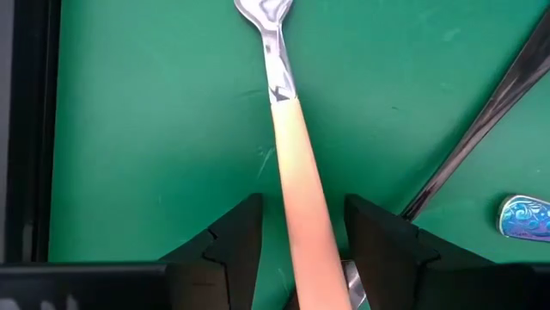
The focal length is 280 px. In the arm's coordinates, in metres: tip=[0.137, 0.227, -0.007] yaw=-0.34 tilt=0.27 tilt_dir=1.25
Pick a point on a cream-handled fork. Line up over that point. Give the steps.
Cream-handled fork: pixel (296, 184)
Where the gripper would land: (303, 206)
Error right in the picture ≈ -0.003 m
Error up in the picture ≈ 0.011 m
Picture right, in the arm's axes = (cos(yaw), sin(yaw)) = (cos(-0.34), sin(-0.34)) = (0.943, -0.333)
Picture up, in the arm's axes = (-sin(yaw), cos(yaw)) = (0.333, 0.943)
Move = error right × picture right + error up × picture up = -0.003 × (0.943, -0.333) + 0.011 × (0.333, 0.943) = (0.001, 0.011) m
New position = tip + move = (0.137, 0.227) + (0.001, 0.011) = (0.138, 0.238) m
Length of the move = √(0.001² + 0.011²) = 0.011 m
Already lined up (within 0.02 m)? 0.011 < 0.02, so yes
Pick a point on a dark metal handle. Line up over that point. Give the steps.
Dark metal handle: pixel (485, 125)
Where the gripper would land: (303, 206)
Error right in the picture ≈ 0.070 m
Error up in the picture ≈ 0.031 m
Picture right, in the arm's axes = (cos(yaw), sin(yaw)) = (cos(-0.34), sin(-0.34)) = (0.943, -0.333)
Picture up, in the arm's axes = (-sin(yaw), cos(yaw)) = (0.333, 0.943)
Move = error right × picture right + error up × picture up = 0.070 × (0.943, -0.333) + 0.031 × (0.333, 0.943) = (0.076, 0.006) m
New position = tip + move = (0.137, 0.227) + (0.076, 0.006) = (0.213, 0.233) m
Length of the move = √(0.076² + 0.006²) = 0.076 m
Already lined up (within 0.02 m)? 0.076 ≥ 0.02, so no
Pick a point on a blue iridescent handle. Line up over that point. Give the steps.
Blue iridescent handle: pixel (526, 218)
Where the gripper would land: (303, 206)
Error right in the picture ≈ 0.088 m
Error up in the picture ≈ -0.005 m
Picture right, in the arm's axes = (cos(yaw), sin(yaw)) = (cos(-0.34), sin(-0.34)) = (0.943, -0.333)
Picture up, in the arm's axes = (-sin(yaw), cos(yaw)) = (0.333, 0.943)
Move = error right × picture right + error up × picture up = 0.088 × (0.943, -0.333) + (-0.005) × (0.333, 0.943) = (0.081, -0.034) m
New position = tip + move = (0.137, 0.227) + (0.081, -0.034) = (0.218, 0.193) m
Length of the move = √(0.081² + (-0.034)²) = 0.088 m
Already lined up (within 0.02 m)? 0.088 ≥ 0.02, so no
